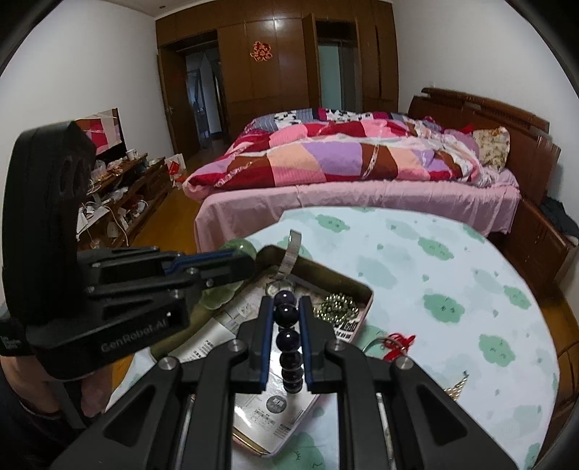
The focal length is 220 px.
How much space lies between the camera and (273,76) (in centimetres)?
238.6

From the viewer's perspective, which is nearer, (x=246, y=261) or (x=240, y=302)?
(x=246, y=261)

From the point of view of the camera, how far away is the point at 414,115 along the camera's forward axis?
6.383ft

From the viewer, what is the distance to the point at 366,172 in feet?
2.770

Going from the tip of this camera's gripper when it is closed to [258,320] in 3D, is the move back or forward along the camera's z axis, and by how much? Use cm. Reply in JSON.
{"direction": "back", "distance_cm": 3.1}

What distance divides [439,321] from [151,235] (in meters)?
1.815

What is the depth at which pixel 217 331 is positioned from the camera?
230mm

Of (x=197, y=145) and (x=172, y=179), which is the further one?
(x=197, y=145)

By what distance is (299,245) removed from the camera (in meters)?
0.264

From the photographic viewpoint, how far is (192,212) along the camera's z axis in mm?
1763

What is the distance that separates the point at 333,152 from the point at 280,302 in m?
0.873

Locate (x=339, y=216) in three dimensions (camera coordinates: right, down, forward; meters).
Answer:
(0.106, -0.056, 0.395)

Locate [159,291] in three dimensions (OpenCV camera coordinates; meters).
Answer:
(-0.062, 0.023, 0.098)

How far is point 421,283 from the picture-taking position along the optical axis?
0.862 ft

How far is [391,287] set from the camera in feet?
0.874

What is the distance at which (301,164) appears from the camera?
83.8cm

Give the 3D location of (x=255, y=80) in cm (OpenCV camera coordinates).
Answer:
(-37.1, -228.5, 240.8)

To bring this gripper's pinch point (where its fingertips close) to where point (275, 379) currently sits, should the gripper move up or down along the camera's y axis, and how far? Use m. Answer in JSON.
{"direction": "down", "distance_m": 0.092}

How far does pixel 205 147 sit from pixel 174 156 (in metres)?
1.319

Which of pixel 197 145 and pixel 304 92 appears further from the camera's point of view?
pixel 197 145

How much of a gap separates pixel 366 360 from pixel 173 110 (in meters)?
3.621

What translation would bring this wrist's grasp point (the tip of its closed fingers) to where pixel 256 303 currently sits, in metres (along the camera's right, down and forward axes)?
(-0.032, 0.032, 0.133)

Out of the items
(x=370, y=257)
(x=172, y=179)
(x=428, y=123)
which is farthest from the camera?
(x=172, y=179)

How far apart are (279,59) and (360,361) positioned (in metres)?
3.368

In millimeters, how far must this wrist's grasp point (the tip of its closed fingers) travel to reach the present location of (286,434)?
128

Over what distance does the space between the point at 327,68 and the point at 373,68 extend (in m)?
0.943

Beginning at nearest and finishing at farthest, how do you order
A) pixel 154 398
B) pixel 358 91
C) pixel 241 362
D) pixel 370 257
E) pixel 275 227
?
pixel 154 398 < pixel 241 362 < pixel 370 257 < pixel 275 227 < pixel 358 91
